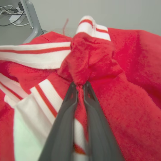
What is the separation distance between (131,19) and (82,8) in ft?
0.716

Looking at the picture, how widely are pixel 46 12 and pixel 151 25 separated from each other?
1.689ft

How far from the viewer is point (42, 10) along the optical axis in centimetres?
57.5

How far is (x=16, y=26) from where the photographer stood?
33.22 inches

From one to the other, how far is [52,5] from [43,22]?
0.151 metres

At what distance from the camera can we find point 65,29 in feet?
1.995

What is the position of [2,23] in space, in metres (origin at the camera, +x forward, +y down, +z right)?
(0.866, -0.465, -0.637)

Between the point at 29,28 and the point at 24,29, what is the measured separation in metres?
0.037

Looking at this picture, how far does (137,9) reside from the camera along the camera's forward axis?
1.261 feet

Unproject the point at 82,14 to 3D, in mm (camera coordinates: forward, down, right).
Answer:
(492, -307, 10)

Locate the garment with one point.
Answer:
[153, 78]

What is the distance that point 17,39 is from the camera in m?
0.766

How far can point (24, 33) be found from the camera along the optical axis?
802mm

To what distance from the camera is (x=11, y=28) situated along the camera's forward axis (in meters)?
0.834

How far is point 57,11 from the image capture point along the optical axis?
0.538m
